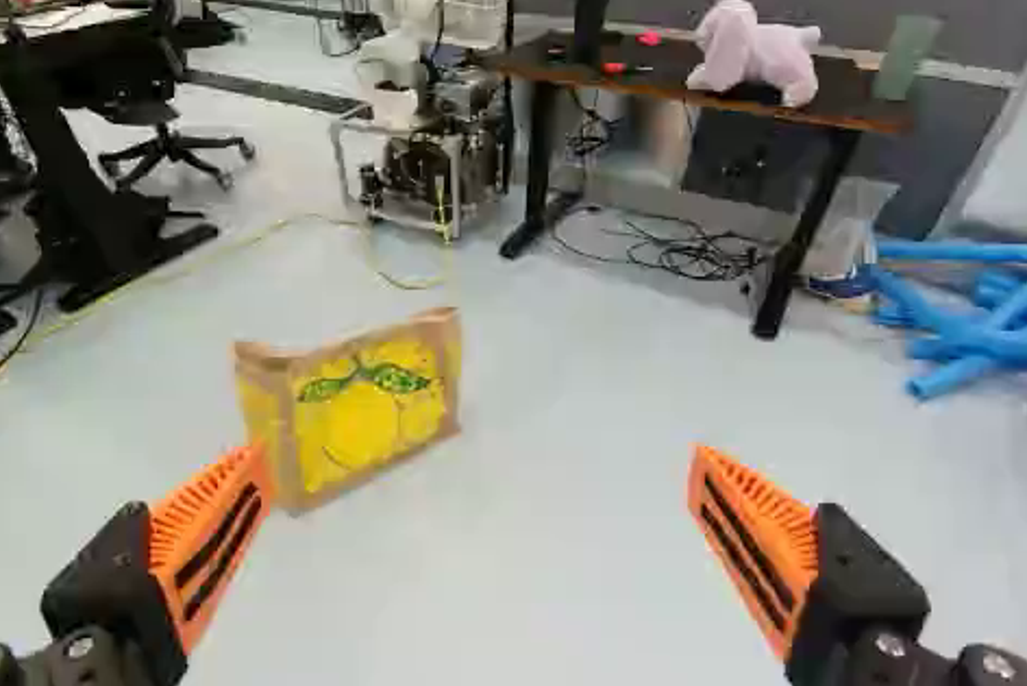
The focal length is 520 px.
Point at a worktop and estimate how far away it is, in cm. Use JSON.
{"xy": [636, 79], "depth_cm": 136.7}
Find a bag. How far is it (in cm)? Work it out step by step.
Pixel: (349, 412)
Edge pixels: (244, 430), (457, 393)
Span in the image = sqrt((457 - 244)^2 + (430 - 393)^2) = 216 px
True span ≈ 45.5 cm
Depth = focal length * true span / span in the image = 520 * 45.5 / 216 = 109.5 cm
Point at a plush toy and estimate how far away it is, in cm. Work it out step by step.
Pixel: (756, 53)
Edge pixels: (694, 38), (811, 61)
Span in the image = sqrt((811 - 694)^2 + (61 - 38)^2) = 119 px
True span ≈ 27.2 cm
Depth = focal length * true span / span in the image = 520 * 27.2 / 119 = 118.9 cm
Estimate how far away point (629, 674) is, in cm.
88.3
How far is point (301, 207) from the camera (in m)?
2.18
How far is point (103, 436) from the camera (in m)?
1.26
